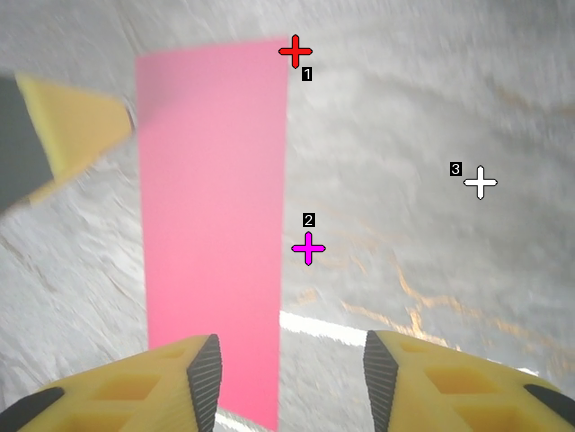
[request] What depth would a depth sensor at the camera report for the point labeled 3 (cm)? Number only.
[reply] 11.9
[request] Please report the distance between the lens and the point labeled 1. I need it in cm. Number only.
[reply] 14.7
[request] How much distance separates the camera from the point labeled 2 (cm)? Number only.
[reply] 15.6
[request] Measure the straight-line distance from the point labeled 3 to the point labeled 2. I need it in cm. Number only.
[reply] 7.2
